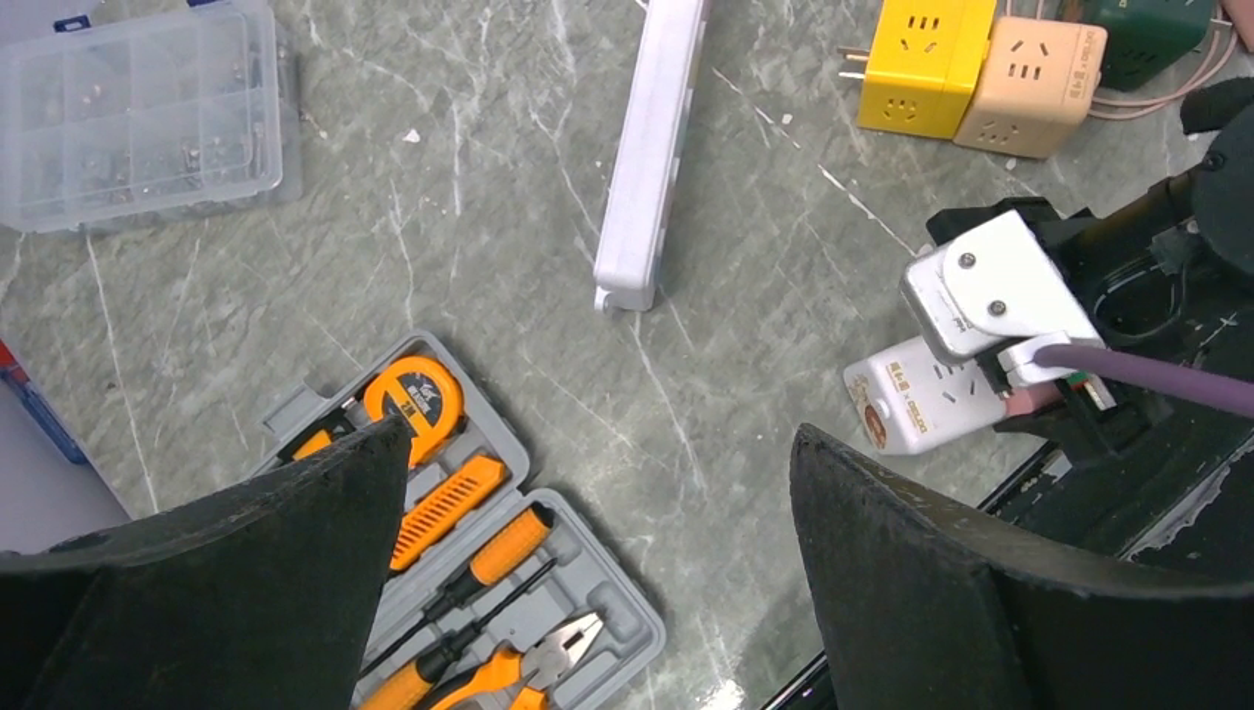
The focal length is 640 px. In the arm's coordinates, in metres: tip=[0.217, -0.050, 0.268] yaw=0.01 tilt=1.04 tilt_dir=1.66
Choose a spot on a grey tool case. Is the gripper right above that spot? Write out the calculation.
Grey tool case: pixel (586, 585)
Spot straight below the gripper: (671, 447)
Offset right in the picture ≈ -0.051 m
Offset up in the picture ≈ -0.084 m
Picture right, in the arm's axes = (cos(yaw), sin(yaw)) = (cos(0.01), sin(0.01)) = (1.000, 0.010)
Picture up, in the arm's axes = (-sin(yaw), cos(yaw)) = (-0.010, 1.000)
Move = offset right * picture right + offset up * picture up = -0.051 * (1.000, 0.010) + (-0.084) * (-0.010, 1.000) = (-0.050, -0.085) m
Goal = tip + move = (0.217, -0.050) + (-0.050, -0.085) = (0.167, -0.135) m
Length of the move = sqrt((-0.050)^2 + (-0.085)^2) = 0.099 m
Lined up (within 0.02 m)? 0.099 >= 0.02, so no
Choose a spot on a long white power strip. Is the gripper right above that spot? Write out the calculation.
Long white power strip: pixel (651, 144)
Spot straight below the gripper: (671, 447)
Offset right in the picture ≈ -0.005 m
Offset up in the picture ≈ 0.161 m
Picture right, in the arm's axes = (cos(yaw), sin(yaw)) = (cos(0.01), sin(0.01)) = (1.000, 0.010)
Picture up, in the arm's axes = (-sin(yaw), cos(yaw)) = (-0.010, 1.000)
Move = offset right * picture right + offset up * picture up = -0.005 * (1.000, 0.010) + 0.161 * (-0.010, 1.000) = (-0.007, 0.161) m
Goal = tip + move = (0.217, -0.050) + (-0.007, 0.161) = (0.210, 0.111) m
Length of the move = sqrt((-0.007)^2 + 0.161^2) = 0.161 m
Lined up (within 0.02 m)? 0.161 >= 0.02, so no
